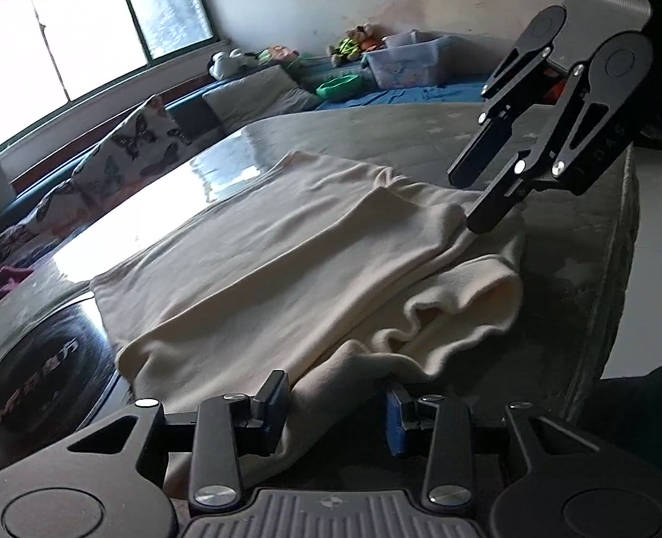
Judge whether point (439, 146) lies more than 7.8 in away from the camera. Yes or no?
Yes.
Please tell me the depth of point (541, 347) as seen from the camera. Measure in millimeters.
170 mm.
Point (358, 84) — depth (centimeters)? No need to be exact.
214 cm.
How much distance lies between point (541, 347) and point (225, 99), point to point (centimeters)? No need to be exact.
231 cm.
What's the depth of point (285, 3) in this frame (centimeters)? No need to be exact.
238 cm.
